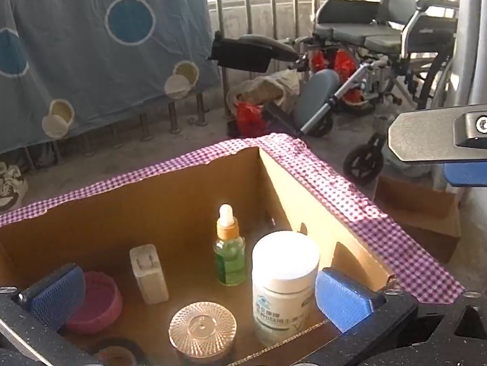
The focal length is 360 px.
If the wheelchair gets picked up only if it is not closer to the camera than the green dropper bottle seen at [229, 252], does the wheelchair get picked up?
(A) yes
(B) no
A
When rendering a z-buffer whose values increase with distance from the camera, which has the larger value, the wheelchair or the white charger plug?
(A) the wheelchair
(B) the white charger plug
A
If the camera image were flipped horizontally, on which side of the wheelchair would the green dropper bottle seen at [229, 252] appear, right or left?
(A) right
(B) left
A
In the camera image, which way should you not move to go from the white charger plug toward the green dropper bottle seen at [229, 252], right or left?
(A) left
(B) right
A
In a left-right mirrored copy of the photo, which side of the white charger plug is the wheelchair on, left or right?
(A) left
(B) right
A
